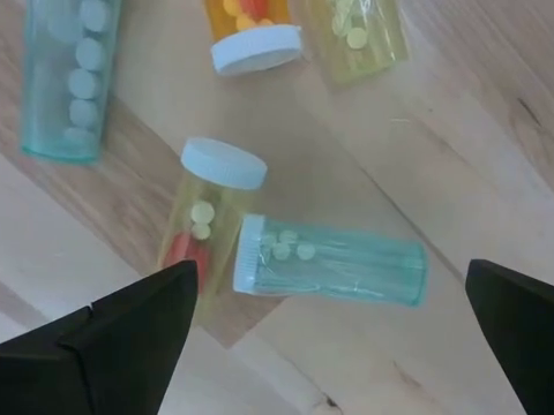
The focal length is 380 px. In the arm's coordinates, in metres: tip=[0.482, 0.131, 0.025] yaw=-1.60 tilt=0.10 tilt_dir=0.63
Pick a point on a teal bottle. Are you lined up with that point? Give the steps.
Teal bottle: pixel (330, 264)
Where the gripper would land: (332, 247)
Error right in the image ≈ 0.000 m
Error up in the image ≈ -0.006 m
Image right, in the arm's axes = (cos(yaw), sin(yaw)) = (cos(-1.60), sin(-1.60)) = (-0.029, -1.000)
Image up, in the arm's axes = (-sin(yaw), cos(yaw)) = (1.000, -0.029)
Move = error right × image right + error up × image up = 0.000 × (-0.029, -1.000) + (-0.006) × (1.000, -0.029) = (-0.006, 0.000) m
New position = tip + move = (0.482, 0.131) + (-0.006, 0.000) = (0.476, 0.131) m
Length of the move = √((-0.006)² + 0.000²) = 0.006 m
Lined up (within 0.02 m)? 0.006 < 0.02, so yes
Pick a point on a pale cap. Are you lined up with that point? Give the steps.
Pale cap: pixel (224, 164)
Where the gripper would land: (332, 247)
Error right in the image ≈ -0.032 m
Error up in the image ≈ 0.030 m
Image right, in the arm's axes = (cos(yaw), sin(yaw)) = (cos(-1.60), sin(-1.60)) = (-0.029, -1.000)
Image up, in the arm's axes = (-sin(yaw), cos(yaw)) = (1.000, -0.029)
Move = error right × image right + error up × image up = -0.032 × (-0.029, -1.000) + 0.030 × (1.000, -0.029) = (0.031, 0.031) m
New position = tip + move = (0.482, 0.131) + (0.031, 0.031) = (0.513, 0.162) m
Length of the move = √(0.031² + 0.031²) = 0.044 m
Lined up (within 0.02 m)? 0.044 ≥ 0.02, so no
